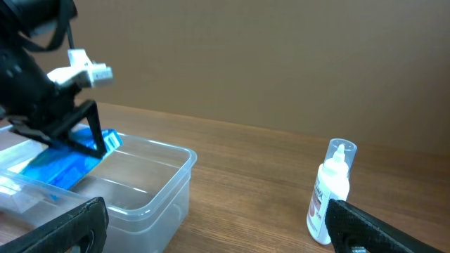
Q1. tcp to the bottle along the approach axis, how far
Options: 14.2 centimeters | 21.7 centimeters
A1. 14.2 centimeters

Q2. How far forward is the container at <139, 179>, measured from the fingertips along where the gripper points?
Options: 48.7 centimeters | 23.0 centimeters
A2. 23.0 centimeters

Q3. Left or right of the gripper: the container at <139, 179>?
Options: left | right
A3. left

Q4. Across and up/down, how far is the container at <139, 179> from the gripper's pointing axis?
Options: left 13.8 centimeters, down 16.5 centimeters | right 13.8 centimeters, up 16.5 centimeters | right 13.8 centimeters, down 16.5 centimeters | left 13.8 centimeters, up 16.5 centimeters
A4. left 13.8 centimeters, down 16.5 centimeters

